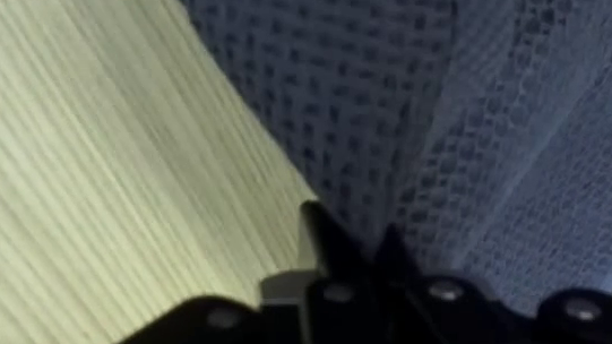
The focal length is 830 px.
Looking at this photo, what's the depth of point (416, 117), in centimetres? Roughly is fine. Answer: 16
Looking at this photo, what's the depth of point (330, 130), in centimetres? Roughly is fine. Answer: 16
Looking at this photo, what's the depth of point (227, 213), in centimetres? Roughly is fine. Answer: 26
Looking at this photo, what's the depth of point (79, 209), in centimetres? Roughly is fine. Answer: 25
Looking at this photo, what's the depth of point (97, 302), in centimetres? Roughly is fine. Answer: 27
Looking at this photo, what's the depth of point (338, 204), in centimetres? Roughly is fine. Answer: 16
